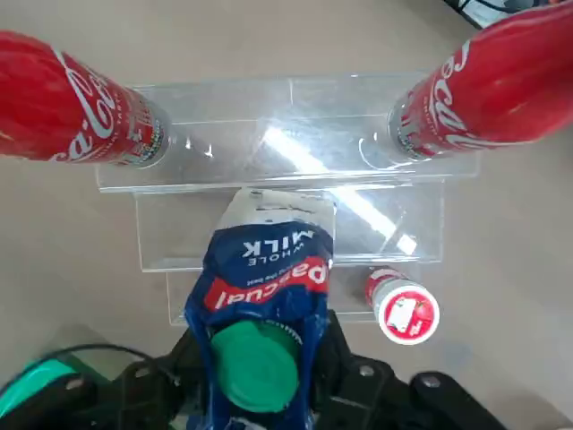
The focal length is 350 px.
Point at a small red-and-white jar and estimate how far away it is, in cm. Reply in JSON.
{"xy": [405, 305], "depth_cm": 30.8}
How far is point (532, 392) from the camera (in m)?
0.43
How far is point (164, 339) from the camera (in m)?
0.44
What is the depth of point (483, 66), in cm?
13.2
